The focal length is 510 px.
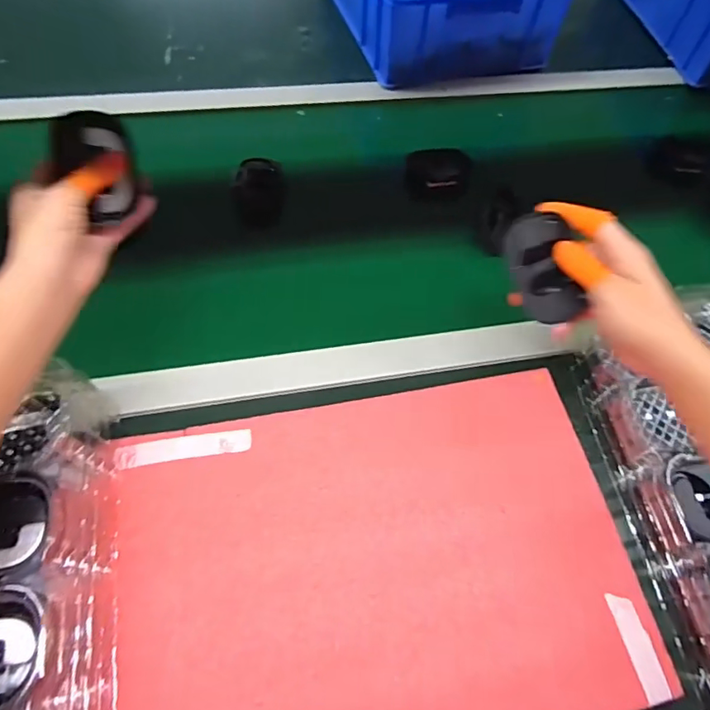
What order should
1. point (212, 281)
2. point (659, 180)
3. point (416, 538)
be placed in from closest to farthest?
point (416, 538) → point (212, 281) → point (659, 180)

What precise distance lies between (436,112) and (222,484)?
59.3cm

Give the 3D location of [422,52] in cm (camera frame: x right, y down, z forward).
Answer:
(9.8, -44.1, 69.8)

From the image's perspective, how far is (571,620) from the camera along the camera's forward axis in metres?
0.416

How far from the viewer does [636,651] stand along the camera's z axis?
1.333 feet

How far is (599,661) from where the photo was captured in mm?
403

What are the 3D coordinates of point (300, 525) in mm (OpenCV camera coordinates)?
(-44, 137, 438)

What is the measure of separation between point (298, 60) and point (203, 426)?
1.909ft

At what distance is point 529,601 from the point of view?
1.390ft

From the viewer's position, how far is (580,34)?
928 mm

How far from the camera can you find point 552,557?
43.9 centimetres

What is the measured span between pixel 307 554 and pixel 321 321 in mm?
316

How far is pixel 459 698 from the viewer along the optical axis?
38.9 centimetres

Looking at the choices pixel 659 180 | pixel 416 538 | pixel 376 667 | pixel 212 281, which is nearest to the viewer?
pixel 376 667

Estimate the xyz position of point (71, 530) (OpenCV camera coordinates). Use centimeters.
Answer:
(-19.5, 11.9, 37.6)

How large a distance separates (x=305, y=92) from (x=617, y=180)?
19.16 inches

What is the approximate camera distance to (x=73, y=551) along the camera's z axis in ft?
1.214

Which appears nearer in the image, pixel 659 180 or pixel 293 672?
pixel 293 672

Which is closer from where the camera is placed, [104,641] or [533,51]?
[104,641]

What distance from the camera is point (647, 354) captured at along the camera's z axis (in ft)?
1.158

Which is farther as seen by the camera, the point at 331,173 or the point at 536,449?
the point at 331,173

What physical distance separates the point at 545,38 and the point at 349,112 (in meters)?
0.319

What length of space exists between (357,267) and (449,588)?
0.398m
